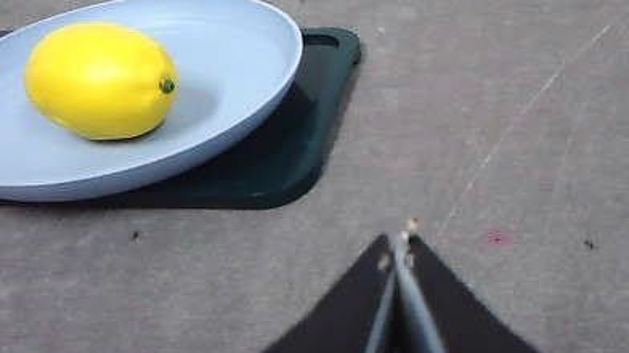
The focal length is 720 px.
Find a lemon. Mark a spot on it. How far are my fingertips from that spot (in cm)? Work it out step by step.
Where the fingertips would meet: at (403, 287), depth ≈ 12.3 cm
Lemon: at (101, 79), depth ≈ 33.7 cm
Ahead = object depth - fingertip depth = 33.7 - 12.3 = 21.4 cm
Right of the fingertips ≈ -13.9 cm
Down from the fingertips ≈ -4.5 cm
Total distance = √(ahead² + right² + down²) = √(21.4² + (-13.9)² + (-4.5)²) = 25.9 cm
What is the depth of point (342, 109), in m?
0.393
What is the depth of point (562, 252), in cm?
29.1
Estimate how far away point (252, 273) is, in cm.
29.8
